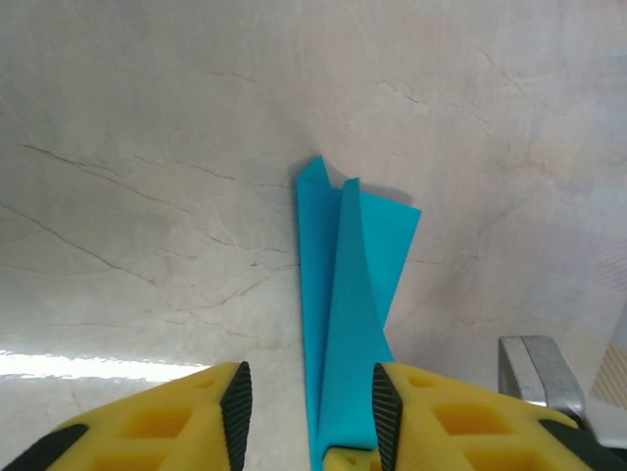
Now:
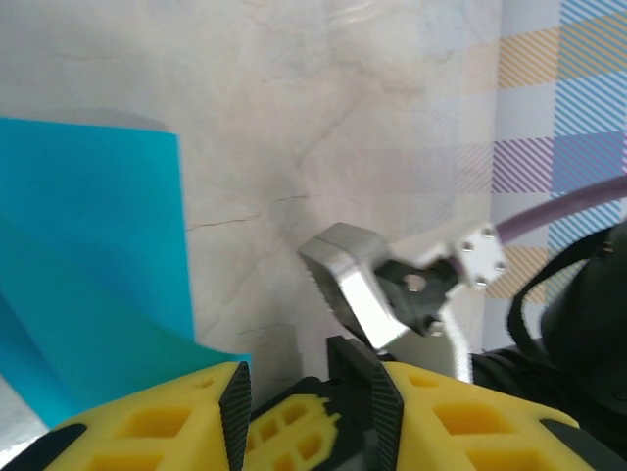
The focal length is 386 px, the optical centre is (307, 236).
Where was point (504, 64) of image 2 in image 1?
out of view
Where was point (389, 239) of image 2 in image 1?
[520, 306]
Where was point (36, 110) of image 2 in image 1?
[374, 180]
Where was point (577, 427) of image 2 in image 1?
on the gripper
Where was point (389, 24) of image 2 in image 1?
[577, 133]
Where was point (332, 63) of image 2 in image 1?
[524, 163]
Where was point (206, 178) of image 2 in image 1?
[428, 231]
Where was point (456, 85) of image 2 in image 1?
[622, 187]
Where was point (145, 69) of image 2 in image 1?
[423, 162]
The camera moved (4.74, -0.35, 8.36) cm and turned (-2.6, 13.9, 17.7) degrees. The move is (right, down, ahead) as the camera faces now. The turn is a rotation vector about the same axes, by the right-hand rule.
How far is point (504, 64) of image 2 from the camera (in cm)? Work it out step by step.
In image 1: out of view, so can't triangulate
Depth: about 62.9 cm
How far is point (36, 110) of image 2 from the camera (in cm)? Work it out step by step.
In image 1: (374, 180)
Lens distortion: small
Without the rotation = (374, 180) rotated by (2.6, -13.9, -17.7) degrees = (258, 159)
Parallax in x = 258 - 36 = 222 px
Pixels from centre = 258 - 307 = -49 px
Depth = (focal length * move right - pixels from centre * move ahead) / parallax = (386 * 4.74 - (-49) * 8.36) / 222 = (1829.64 - (-409.64)) / 222 = 2239.28 / 222 = 10.1 cm
